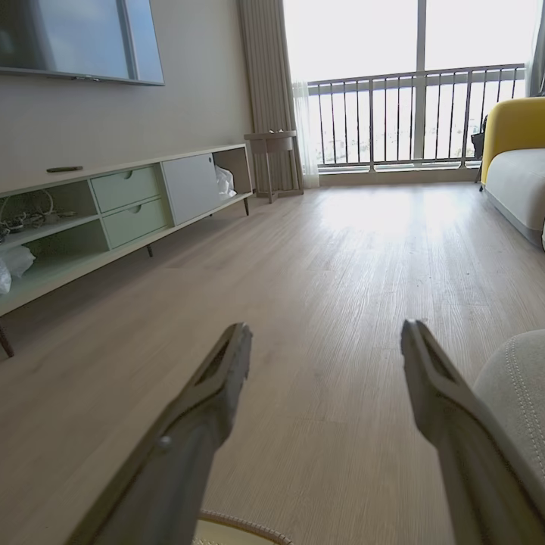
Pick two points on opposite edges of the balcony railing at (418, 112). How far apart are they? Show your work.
True size ~ 74.8 cm
Edge pixels: (415, 72), (422, 164)
Apparent size = sqrt((422 - 415)**2 + (164 - 72)**2) = 92 px
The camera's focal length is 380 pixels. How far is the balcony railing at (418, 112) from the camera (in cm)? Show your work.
Depth = focal length * true size / apparent size = 380 * 74.8 / 92 = 309.0 cm
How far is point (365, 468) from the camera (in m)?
0.699
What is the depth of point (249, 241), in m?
2.091
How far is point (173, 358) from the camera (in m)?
1.092
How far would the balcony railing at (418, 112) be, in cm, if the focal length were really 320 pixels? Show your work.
Depth = focal length * true size / apparent size = 320 * 74.8 / 92 = 260.2 cm
